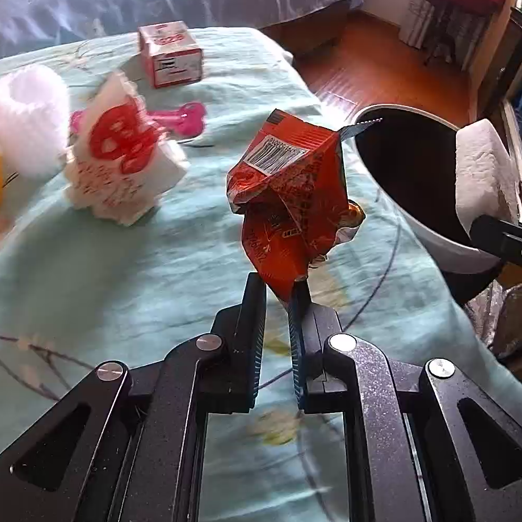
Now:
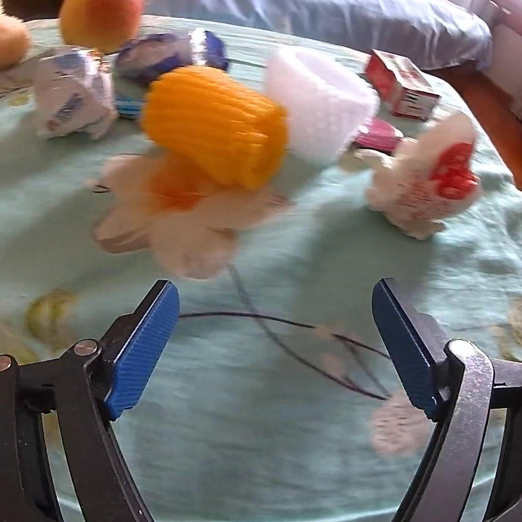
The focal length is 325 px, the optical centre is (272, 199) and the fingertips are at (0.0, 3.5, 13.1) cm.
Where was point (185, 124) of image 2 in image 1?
out of view
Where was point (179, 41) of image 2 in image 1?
out of view
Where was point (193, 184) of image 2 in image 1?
out of view
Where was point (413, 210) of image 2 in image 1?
[103, 198]
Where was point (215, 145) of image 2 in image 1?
out of view
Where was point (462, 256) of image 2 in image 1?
[199, 229]
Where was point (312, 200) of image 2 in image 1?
[30, 215]
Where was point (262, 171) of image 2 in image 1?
out of view
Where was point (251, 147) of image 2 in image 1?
out of view
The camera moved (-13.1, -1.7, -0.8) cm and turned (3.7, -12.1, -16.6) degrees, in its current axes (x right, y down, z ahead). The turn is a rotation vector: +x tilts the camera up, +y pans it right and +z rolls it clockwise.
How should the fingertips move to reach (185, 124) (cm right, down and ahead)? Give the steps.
Same point in image 1: out of view, so can't triangulate
Depth ≈ 15.8 cm
Right of the camera ≈ -4.4 cm
Down from the camera ≈ -3.8 cm
Offset = (right, down, depth) − fingertips = (-4.4, -3.8, 15.8) − (0.0, 3.5, 13.1) = (-4.4, -7.3, 2.7) cm
Would the fingertips close on that exact spot? no
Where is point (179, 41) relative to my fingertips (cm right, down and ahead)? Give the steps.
Same point in image 1: out of view, so can't triangulate
Depth ≈ 21.0 cm
Right of the camera ≈ -6.8 cm
Down from the camera ≈ -11.5 cm
Offset = (right, down, depth) − fingertips = (-6.8, -11.5, 21.0) − (0.0, 3.5, 13.1) = (-6.8, -15.0, 7.9) cm
Would the fingertips close on that exact spot? no
